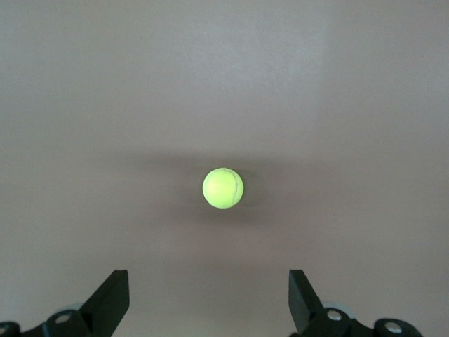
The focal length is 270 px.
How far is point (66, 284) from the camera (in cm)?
53.7
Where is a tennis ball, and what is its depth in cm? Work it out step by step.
Pixel: (222, 185)
Edge pixels: (203, 188), (243, 188)
Span in the image = 243 - 203 = 40 px
True span ≈ 6.3 cm
Depth = focal length * true span / span in the image = 270 * 6.3 / 40 = 42.5 cm
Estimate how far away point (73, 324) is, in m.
0.100
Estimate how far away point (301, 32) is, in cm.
41.8
